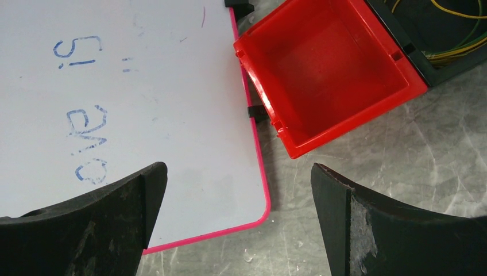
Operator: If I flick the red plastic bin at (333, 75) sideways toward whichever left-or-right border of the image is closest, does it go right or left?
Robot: right
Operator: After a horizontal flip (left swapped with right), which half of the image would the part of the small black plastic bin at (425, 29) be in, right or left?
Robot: left
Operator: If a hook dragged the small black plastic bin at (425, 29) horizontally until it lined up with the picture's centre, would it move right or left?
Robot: left
